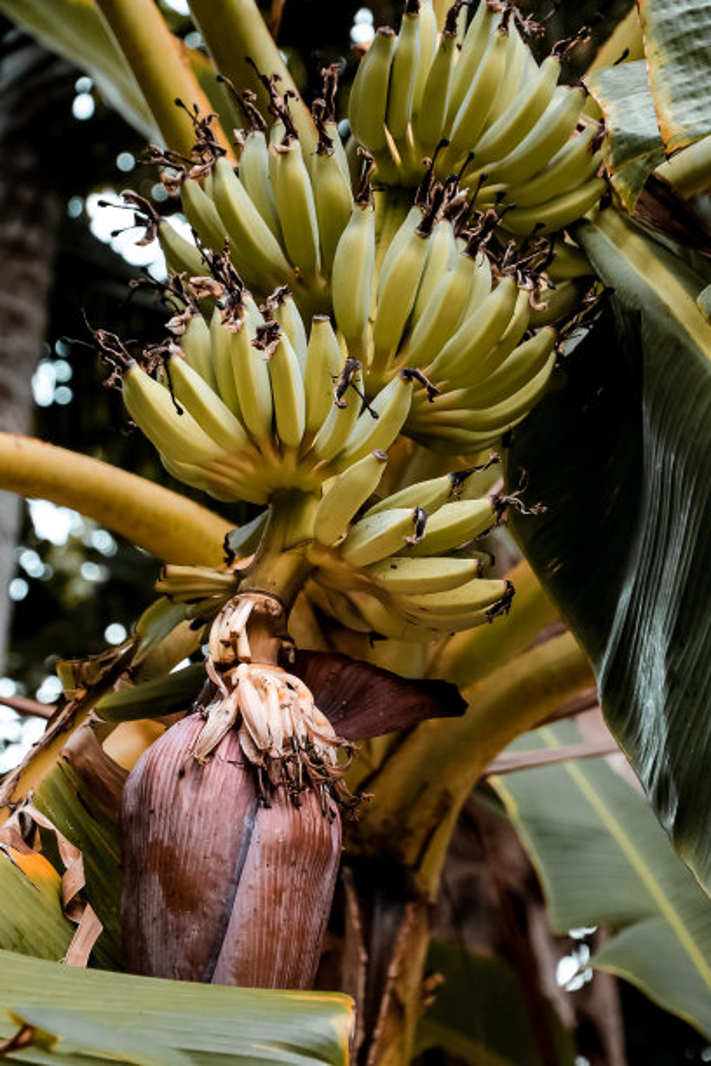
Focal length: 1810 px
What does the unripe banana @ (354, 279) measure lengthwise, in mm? around 130mm
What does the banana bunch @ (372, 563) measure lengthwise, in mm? around 283mm
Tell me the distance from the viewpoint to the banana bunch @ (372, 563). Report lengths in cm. Roughly 151.4cm from the viewpoint.
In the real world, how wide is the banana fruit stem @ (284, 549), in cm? I'd put it at 4.5cm.
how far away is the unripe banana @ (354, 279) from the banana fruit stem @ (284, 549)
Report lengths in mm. 243mm
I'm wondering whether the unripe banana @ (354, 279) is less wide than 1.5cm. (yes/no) no
